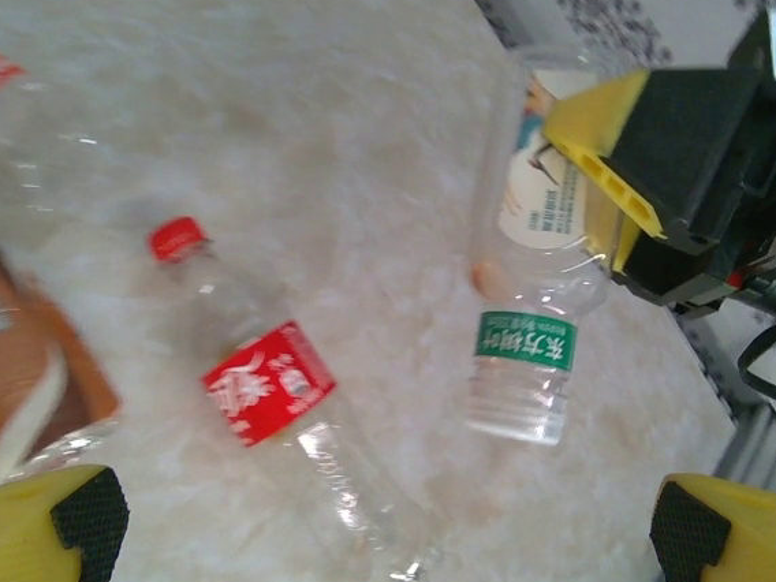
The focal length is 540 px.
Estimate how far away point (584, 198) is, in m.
0.213
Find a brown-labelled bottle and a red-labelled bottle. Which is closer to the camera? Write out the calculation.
Brown-labelled bottle: at (23, 365), depth ≈ 22.2 cm
Red-labelled bottle: at (269, 385), depth ≈ 27.3 cm
Comparison: 22.2 < 27.3
Closer: brown-labelled bottle
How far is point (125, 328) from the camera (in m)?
0.303
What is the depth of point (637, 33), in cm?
55.6
